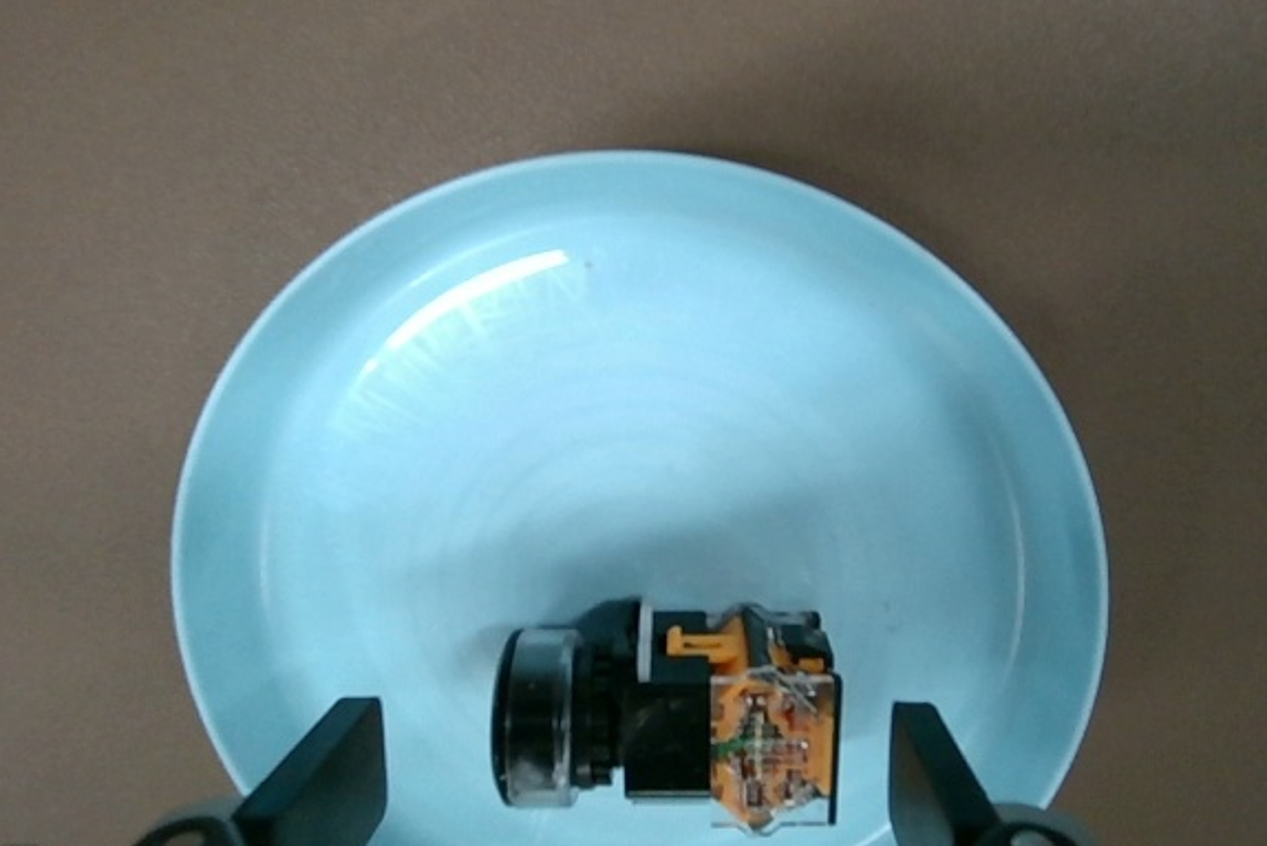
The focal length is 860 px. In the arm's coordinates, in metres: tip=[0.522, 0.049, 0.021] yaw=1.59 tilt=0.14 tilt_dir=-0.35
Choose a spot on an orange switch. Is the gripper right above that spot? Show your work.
Orange switch: at (707, 736)
Going straight down, the gripper lands at: (637, 748)
Gap right in the image ≈ 0.014 m
Gap up in the image ≈ 0.004 m
Image right, in the arm's axes = (cos(yaw), sin(yaw)) = (cos(1.59), sin(1.59)) = (-0.019, 1.000)
Image up, in the arm's axes = (-sin(yaw), cos(yaw)) = (-1.000, -0.019)
Move = gap right × image right + gap up × image up = 0.014 × (-0.019, 1.000) + 0.004 × (-1.000, -0.019) = (-0.004, 0.014) m
Target = tip + move = (0.522, 0.049) + (-0.004, 0.014) = (0.518, 0.063) m
Length of the move = √((-0.004)² + 0.014²) = 0.015 m
Lined up (within 0.02 m)? 0.015 < 0.02, so yes
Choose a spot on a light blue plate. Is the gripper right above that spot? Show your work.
Light blue plate: at (641, 394)
Going straight down, the gripper lands at: (637, 748)
Gap right in the image ≈ 0.000 m
Gap up in the image ≈ 0.064 m
Image right, in the arm's axes = (cos(yaw), sin(yaw)) = (cos(1.59), sin(1.59)) = (-0.019, 1.000)
Image up, in the arm's axes = (-sin(yaw), cos(yaw)) = (-1.000, -0.019)
Move = gap right × image right + gap up × image up = 0.000 × (-0.019, 1.000) + 0.064 × (-1.000, -0.019) = (-0.064, -0.001) m
Target = tip + move = (0.522, 0.049) + (-0.064, -0.001) = (0.458, 0.048) m
Length of the move = √((-0.064)² + (-0.001)²) = 0.064 m
Lined up (within 0.02 m)? 0.064 ≥ 0.02, so no
